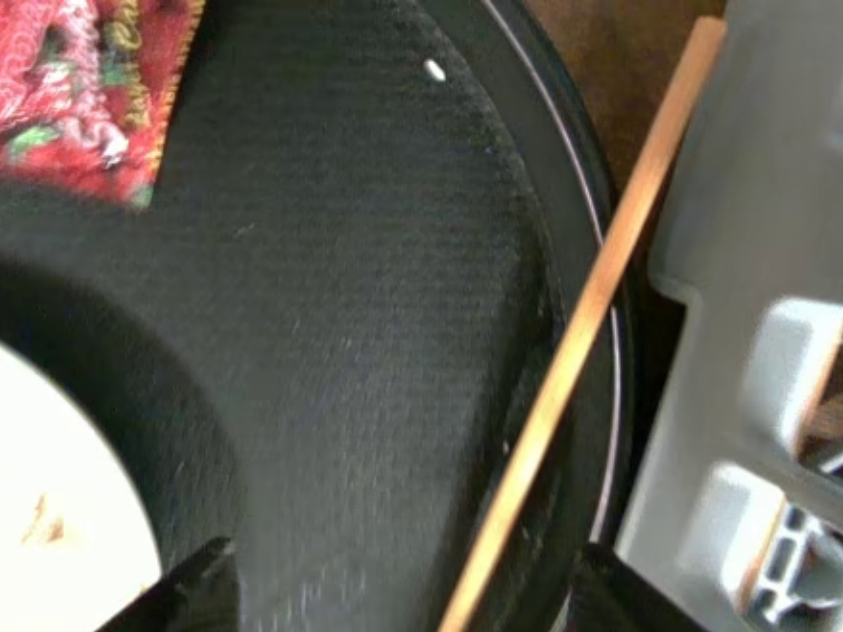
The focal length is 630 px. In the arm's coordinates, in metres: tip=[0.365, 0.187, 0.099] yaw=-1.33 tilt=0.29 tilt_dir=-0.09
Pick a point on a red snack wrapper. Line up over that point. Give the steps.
Red snack wrapper: at (62, 68)
Going straight down, the gripper lands at: (364, 401)
Gap right in the picture ≈ -0.076 m
Gap up in the picture ≈ 0.093 m
Picture right, in the arm's axes = (cos(yaw), sin(yaw)) = (cos(-1.33), sin(-1.33)) = (0.238, -0.971)
Picture up, in the arm's axes = (-sin(yaw), cos(yaw)) = (0.971, 0.238)
Move = gap right · picture right + gap up · picture up = -0.076 · (0.238, -0.971) + 0.093 · (0.971, 0.238) = (0.072, 0.096) m
New position = tip + move = (0.365, 0.187) + (0.072, 0.096) = (0.437, 0.283) m
Distance to move = √(0.072² + 0.096²) = 0.120 m
Lined up to begin with (within 0.02 m)? 0.120 ≥ 0.02, so no
